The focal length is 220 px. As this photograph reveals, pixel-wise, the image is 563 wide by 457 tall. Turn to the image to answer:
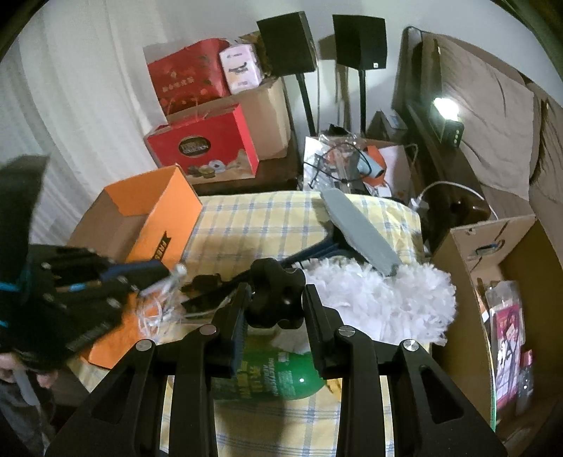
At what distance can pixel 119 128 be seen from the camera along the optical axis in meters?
0.410

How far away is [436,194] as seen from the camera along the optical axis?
384mm

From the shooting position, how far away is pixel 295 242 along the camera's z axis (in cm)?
28.8

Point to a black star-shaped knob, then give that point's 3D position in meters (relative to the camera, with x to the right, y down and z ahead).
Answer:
[278, 299], at (0.001, 0.033, 0.104)

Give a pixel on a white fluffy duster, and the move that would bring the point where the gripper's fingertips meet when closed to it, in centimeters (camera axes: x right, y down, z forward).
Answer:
[380, 299], offset (9.0, 2.1, 3.8)

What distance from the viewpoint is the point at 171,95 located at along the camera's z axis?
52.6 cm

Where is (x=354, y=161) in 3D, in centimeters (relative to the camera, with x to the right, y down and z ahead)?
(23.3, -21.2, 58.9)

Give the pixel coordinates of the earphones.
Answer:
(165, 302)

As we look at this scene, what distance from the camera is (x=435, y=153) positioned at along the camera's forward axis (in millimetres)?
396

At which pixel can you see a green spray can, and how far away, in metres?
(278, 376), 0.148 metres

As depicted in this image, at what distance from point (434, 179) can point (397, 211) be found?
0.255 meters

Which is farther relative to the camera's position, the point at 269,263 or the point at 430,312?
the point at 430,312

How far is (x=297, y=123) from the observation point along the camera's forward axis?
913 mm

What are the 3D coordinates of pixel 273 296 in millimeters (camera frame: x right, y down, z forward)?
(-1, 31, 103)

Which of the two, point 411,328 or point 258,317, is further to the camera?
point 411,328

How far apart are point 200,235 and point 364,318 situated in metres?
0.265

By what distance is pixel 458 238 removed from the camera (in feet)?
0.589

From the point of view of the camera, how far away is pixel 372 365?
0.055 meters

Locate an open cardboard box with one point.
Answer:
(510, 253)

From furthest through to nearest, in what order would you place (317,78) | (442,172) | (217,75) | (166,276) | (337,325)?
(317,78)
(217,75)
(442,172)
(166,276)
(337,325)

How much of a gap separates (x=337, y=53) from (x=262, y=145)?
471mm

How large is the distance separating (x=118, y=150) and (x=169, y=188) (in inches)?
13.87
